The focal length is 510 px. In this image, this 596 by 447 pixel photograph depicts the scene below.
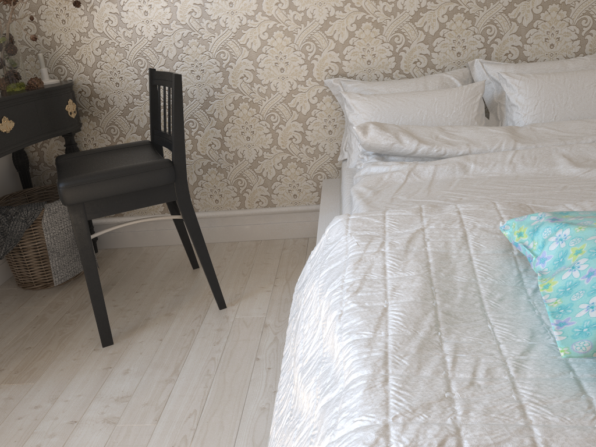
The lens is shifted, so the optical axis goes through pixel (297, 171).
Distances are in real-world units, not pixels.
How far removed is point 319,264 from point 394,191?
18.8 inches

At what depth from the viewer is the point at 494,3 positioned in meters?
2.07

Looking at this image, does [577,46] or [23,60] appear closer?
[577,46]

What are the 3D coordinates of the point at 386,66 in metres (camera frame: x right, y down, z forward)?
(0.37, -0.45, 2.17)

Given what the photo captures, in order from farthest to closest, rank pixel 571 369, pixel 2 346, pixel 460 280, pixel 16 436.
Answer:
pixel 2 346, pixel 16 436, pixel 460 280, pixel 571 369

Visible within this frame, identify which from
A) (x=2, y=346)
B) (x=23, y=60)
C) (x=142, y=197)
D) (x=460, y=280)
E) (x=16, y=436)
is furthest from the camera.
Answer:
(x=23, y=60)

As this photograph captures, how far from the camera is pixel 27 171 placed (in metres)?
2.39

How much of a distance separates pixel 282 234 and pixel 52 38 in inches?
52.9

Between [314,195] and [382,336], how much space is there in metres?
1.60

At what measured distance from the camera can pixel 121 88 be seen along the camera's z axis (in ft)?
7.52

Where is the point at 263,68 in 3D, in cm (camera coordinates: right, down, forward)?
(-15, -44, 222)

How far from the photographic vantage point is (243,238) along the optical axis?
8.02ft

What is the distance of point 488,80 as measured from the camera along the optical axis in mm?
2067

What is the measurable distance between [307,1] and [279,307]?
1.23m

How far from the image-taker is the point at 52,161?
2420 millimetres

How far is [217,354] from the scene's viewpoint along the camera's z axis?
5.32ft

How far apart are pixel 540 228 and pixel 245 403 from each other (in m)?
0.93

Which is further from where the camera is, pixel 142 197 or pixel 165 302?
pixel 165 302

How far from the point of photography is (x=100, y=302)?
5.49 ft

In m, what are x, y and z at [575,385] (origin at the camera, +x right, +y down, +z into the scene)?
(0.35, 0.27, 0.65)

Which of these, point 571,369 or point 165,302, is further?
point 165,302

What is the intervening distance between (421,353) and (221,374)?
0.95 metres

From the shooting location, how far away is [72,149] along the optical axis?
2.32 meters
